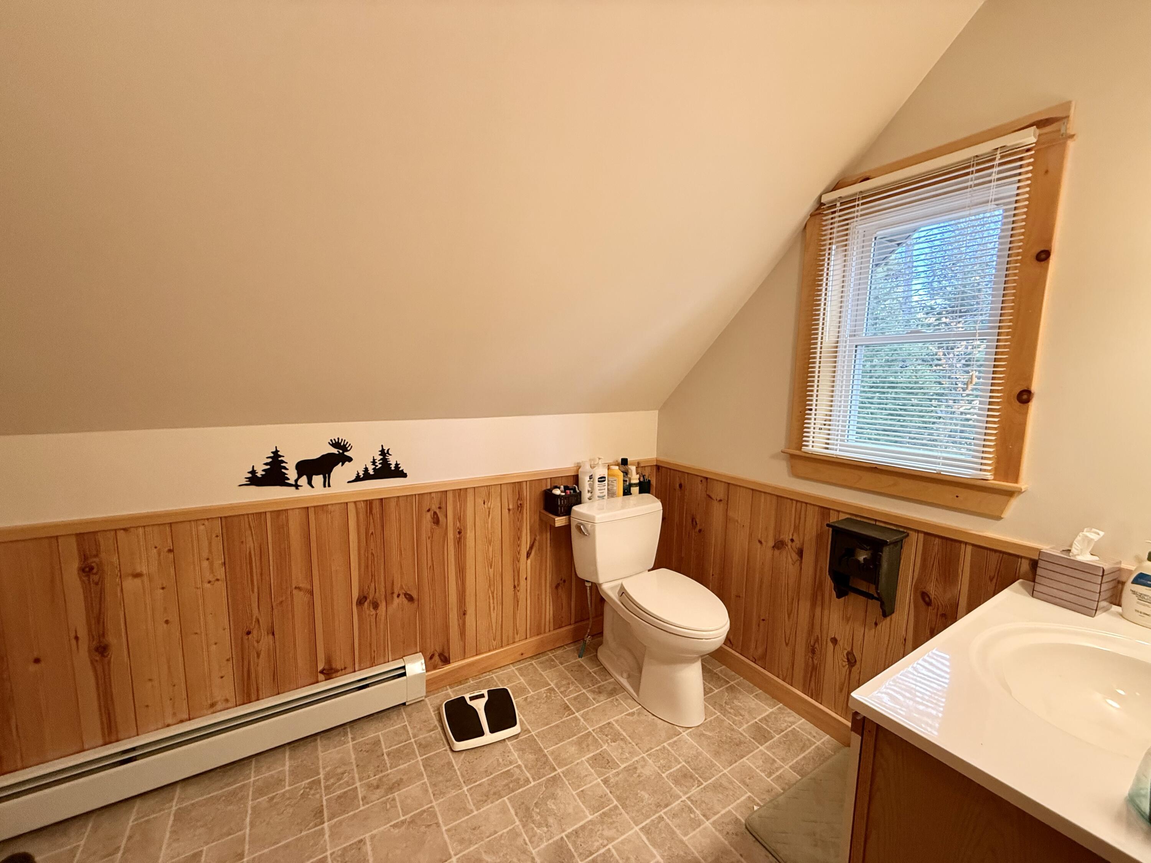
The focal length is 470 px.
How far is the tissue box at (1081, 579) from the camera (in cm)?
118.7
